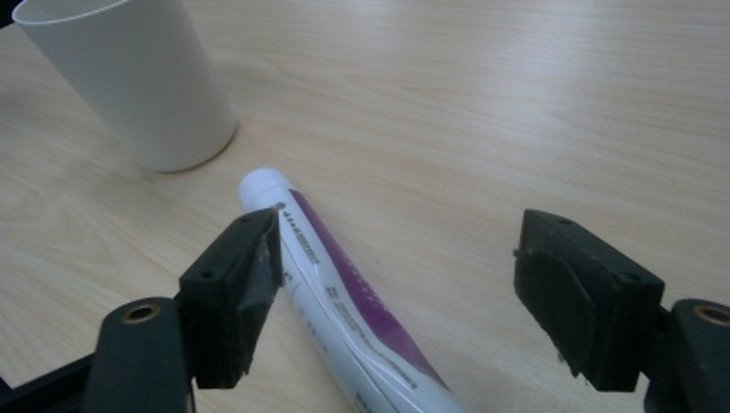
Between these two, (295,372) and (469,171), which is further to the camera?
(469,171)

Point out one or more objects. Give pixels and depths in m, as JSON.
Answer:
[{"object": "tube", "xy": [345, 291], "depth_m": 0.135}]

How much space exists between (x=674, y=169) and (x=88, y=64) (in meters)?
0.285

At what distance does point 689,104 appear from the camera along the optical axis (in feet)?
0.677

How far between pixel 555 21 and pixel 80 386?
0.340 meters

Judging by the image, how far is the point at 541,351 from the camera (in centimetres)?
13.7

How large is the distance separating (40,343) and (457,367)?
0.188m

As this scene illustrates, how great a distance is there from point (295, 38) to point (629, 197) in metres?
0.286

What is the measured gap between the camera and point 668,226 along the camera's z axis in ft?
0.525

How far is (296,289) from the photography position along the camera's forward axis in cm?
13.5

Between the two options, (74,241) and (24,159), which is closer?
(74,241)

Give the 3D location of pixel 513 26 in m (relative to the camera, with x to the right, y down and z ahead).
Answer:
(0.117, -0.140, 0.288)

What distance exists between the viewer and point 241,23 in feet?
1.232

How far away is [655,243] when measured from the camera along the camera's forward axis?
156mm

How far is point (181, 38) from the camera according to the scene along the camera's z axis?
196mm

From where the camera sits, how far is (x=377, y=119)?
242 mm

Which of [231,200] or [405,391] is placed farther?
[231,200]

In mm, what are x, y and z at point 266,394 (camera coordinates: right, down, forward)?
(-37, 71, 140)
